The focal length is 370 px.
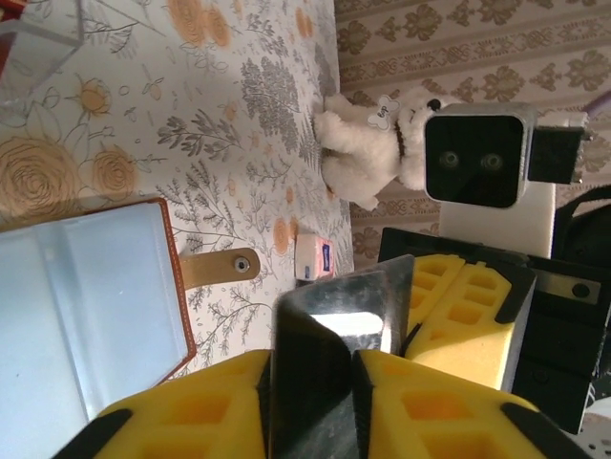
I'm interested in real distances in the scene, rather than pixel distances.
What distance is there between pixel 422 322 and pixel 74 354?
5.62 inches

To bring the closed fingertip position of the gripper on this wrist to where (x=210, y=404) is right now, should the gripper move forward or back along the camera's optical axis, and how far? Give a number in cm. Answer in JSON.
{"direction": "back", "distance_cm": 2.3}

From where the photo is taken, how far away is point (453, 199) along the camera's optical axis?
0.172 meters

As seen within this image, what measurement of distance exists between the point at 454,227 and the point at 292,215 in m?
0.271

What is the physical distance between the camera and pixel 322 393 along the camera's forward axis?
0.082 m

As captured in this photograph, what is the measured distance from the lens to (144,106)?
0.218 meters

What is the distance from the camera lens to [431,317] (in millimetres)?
124

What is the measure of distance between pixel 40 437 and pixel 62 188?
0.333 ft

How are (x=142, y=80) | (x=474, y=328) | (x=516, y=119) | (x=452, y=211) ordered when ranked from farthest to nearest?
(x=142, y=80), (x=452, y=211), (x=516, y=119), (x=474, y=328)

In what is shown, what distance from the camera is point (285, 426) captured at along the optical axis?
0.249 ft

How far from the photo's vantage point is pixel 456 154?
0.535 feet

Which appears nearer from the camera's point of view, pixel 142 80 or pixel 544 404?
pixel 544 404

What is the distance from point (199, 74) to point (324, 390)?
256 mm

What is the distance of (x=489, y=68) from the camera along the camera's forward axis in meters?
0.675

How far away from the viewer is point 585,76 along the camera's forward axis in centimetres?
62.6

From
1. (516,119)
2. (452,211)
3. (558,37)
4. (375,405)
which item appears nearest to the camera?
(375,405)

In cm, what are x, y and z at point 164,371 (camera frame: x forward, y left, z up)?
(20.8, 8.1, -8.0)

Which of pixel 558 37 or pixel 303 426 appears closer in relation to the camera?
pixel 303 426

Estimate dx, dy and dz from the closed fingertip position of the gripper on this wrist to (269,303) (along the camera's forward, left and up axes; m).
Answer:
(0.270, 0.040, -0.037)

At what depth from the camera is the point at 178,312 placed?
9.20 inches

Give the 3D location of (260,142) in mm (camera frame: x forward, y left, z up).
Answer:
(364, 48, 86)

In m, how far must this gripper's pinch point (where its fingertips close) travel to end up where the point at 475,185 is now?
0.114

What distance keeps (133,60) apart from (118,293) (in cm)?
13.1

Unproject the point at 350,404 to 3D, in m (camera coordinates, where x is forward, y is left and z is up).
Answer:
(0.090, -0.010, -0.042)

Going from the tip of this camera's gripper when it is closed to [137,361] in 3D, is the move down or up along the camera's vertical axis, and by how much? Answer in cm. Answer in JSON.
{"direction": "down", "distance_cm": 3.3}

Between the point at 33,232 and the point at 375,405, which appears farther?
the point at 33,232

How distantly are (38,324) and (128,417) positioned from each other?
111mm
